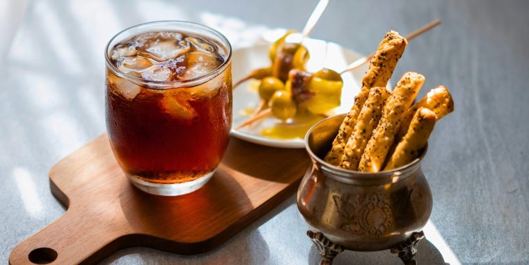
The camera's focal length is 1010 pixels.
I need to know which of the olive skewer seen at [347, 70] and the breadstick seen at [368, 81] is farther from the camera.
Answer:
olive skewer
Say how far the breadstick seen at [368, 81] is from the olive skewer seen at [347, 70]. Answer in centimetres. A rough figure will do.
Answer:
12
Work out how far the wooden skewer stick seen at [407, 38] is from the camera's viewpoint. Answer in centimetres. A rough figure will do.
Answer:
66
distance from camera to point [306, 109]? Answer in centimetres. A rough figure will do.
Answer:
69
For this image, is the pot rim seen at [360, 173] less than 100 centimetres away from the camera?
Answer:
Yep.
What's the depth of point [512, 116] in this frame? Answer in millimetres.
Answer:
707
